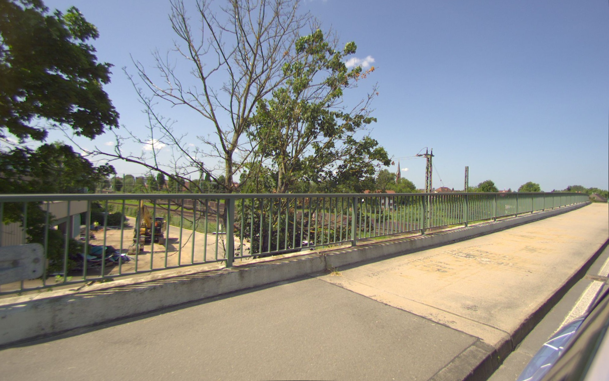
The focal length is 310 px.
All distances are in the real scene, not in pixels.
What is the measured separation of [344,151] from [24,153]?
7.96 metres

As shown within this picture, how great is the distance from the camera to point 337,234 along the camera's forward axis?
10124 mm

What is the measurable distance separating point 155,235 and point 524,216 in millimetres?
43743

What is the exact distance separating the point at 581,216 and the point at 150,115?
59.9ft

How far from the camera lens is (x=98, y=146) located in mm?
7711

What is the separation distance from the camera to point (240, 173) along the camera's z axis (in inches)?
469

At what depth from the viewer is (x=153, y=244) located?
42.3m

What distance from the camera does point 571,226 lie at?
10.7 meters

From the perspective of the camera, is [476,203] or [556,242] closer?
[556,242]

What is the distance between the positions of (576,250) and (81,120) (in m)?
10.4

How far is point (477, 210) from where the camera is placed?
9268mm

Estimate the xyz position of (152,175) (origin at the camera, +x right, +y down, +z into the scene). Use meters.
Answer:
(-3.96, -0.31, 8.44)

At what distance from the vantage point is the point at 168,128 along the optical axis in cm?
700

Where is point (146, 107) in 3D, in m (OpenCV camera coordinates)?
(-3.18, -1.57, 6.50)

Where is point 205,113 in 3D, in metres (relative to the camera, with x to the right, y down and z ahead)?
(-2.57, -1.90, 8.49)

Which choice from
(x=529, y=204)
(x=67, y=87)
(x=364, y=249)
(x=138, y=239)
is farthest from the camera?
(x=364, y=249)

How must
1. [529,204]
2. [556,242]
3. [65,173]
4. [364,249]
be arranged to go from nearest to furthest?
[556,242]
[65,173]
[529,204]
[364,249]

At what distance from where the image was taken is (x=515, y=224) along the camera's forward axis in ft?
35.6

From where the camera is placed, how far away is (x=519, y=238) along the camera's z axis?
819 cm

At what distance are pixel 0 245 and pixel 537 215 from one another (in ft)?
54.1

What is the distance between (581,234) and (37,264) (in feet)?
115

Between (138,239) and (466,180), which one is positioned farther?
(466,180)
